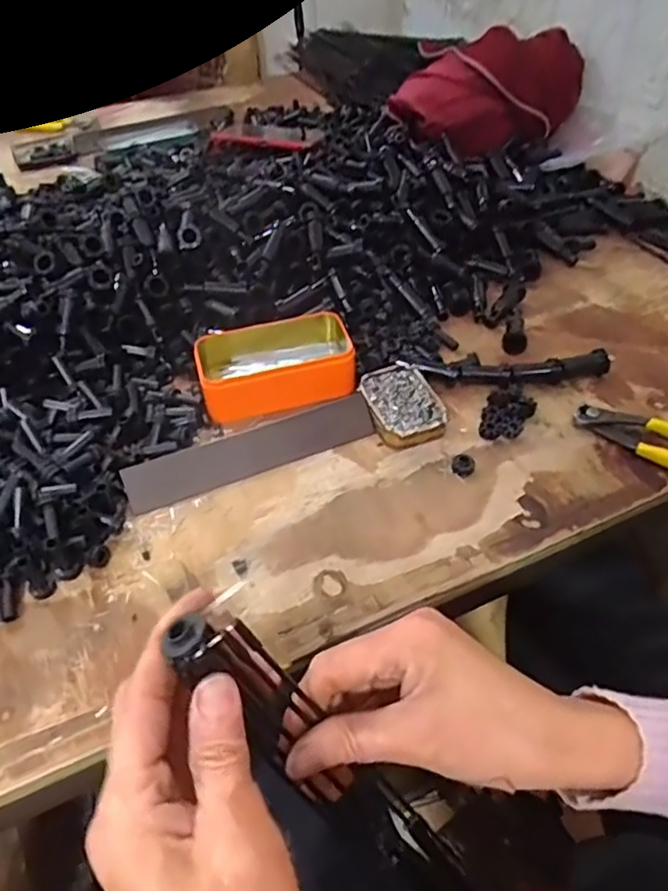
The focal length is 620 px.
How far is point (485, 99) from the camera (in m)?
0.778
